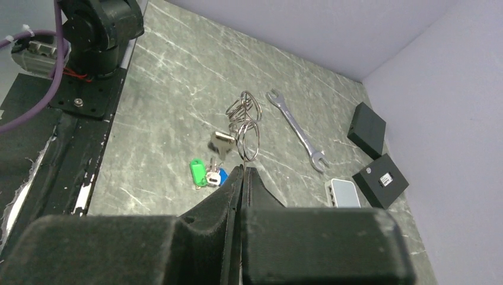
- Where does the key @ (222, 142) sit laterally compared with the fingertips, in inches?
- Approximately 2.2in left.
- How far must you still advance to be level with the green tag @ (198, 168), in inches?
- Close to 6.1in.
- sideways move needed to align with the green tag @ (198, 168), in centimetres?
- I'd say 9.0cm left.
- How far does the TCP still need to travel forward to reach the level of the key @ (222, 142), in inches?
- Still 8.5in.
